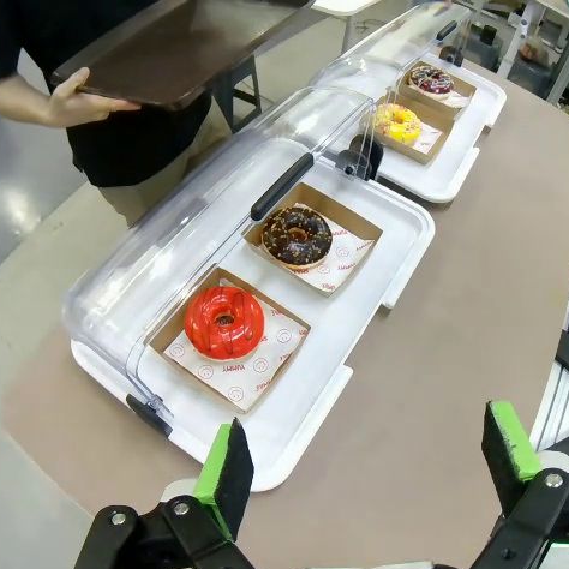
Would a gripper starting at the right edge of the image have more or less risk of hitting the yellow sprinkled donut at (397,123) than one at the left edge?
more

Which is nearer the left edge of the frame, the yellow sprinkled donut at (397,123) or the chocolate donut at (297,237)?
the chocolate donut

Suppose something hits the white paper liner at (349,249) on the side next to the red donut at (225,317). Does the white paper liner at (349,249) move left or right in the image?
right

